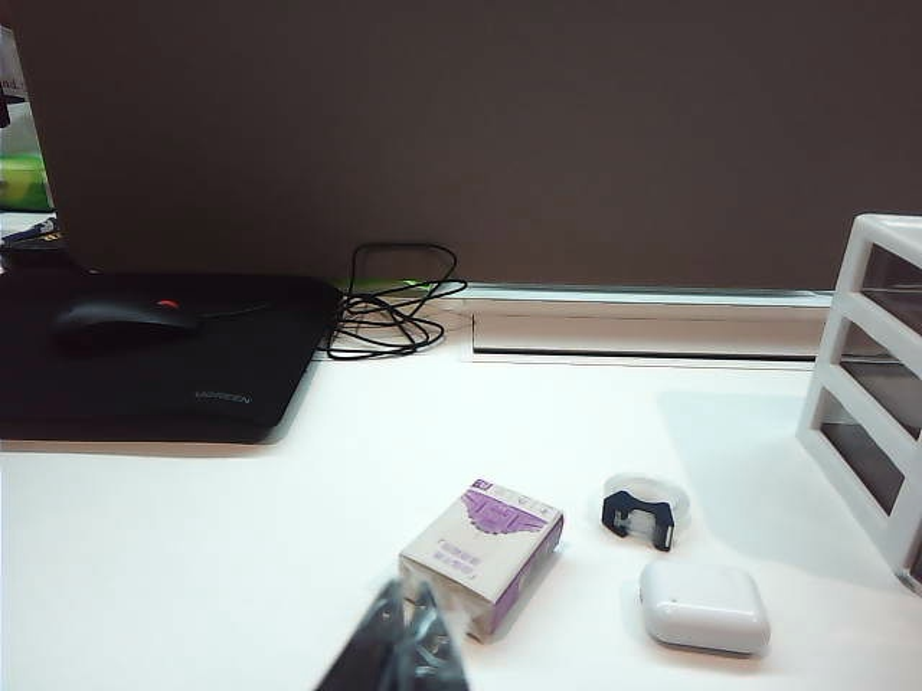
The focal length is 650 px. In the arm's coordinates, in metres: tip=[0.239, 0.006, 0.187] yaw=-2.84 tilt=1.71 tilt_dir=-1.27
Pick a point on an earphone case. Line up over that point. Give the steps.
Earphone case: pixel (703, 603)
Where the gripper would land: below the picture
Gap right in the picture ≈ 0.116 m
Gap up in the picture ≈ 0.165 m
Picture right, in the arm's axes = (cos(yaw), sin(yaw)) = (cos(-2.84), sin(-2.84)) = (-0.955, -0.297)
Picture up, in the arm's axes = (-sin(yaw), cos(yaw)) = (0.297, -0.955)
Move = gap right × picture right + gap up × picture up = 0.116 × (-0.955, -0.297) + 0.165 × (0.297, -0.955) = (-0.062, -0.192) m
Target = tip + move = (0.239, 0.006) + (-0.062, -0.192) = (0.177, -0.186) m
Distance to move = √((-0.062)² + (-0.192)²) = 0.202 m
Lined up before the move (within 0.02 m)? 0.202 ≥ 0.02, so no
